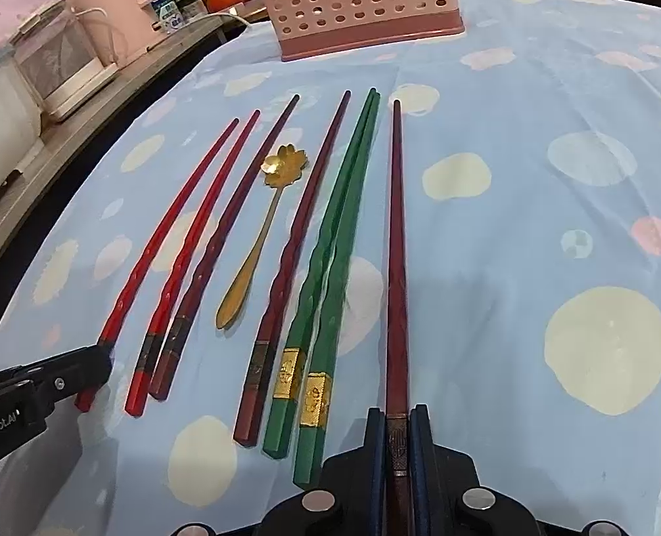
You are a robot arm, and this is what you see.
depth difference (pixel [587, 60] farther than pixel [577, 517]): 6 inches
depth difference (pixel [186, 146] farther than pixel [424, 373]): 7 inches
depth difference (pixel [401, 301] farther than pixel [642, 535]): 3 inches
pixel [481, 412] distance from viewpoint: 4 inches
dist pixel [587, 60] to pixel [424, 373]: 11 inches
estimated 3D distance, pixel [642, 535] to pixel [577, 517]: 1 inch
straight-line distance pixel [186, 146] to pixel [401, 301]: 10 inches
